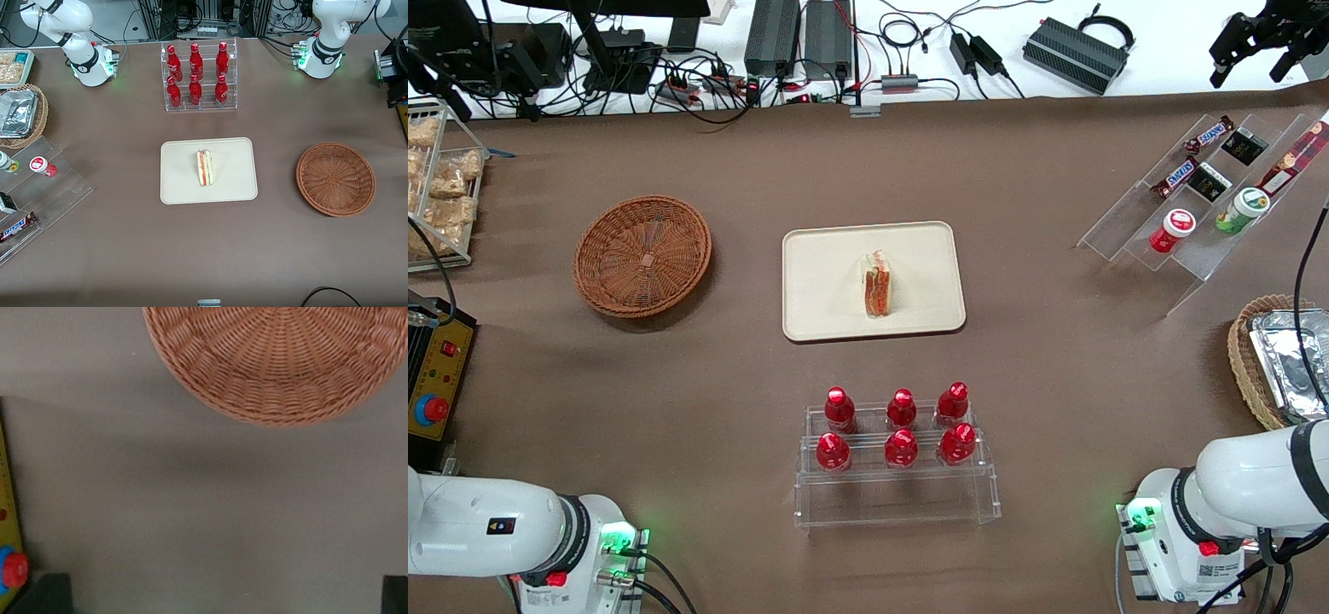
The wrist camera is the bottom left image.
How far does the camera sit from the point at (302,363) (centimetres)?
59.0 centimetres
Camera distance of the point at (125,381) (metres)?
0.646 metres
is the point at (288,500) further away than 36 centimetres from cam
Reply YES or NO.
YES
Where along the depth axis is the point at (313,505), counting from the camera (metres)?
0.673 metres
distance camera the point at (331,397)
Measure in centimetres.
57.3 centimetres
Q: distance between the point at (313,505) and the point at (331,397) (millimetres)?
162 millimetres
